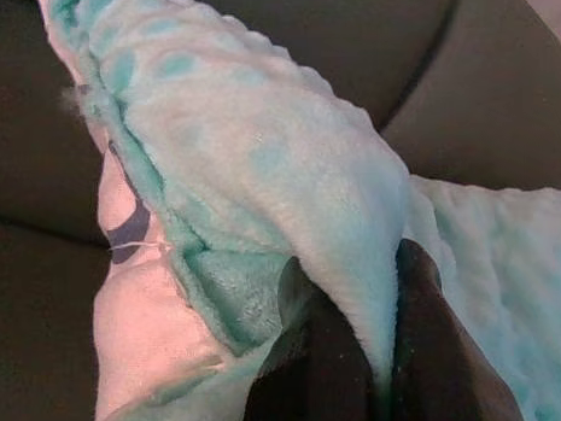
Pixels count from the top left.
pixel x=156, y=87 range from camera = 131 millimeters
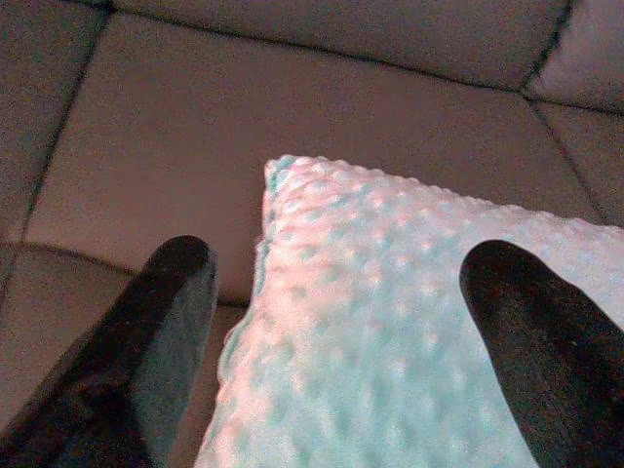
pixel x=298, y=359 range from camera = 170 millimeters
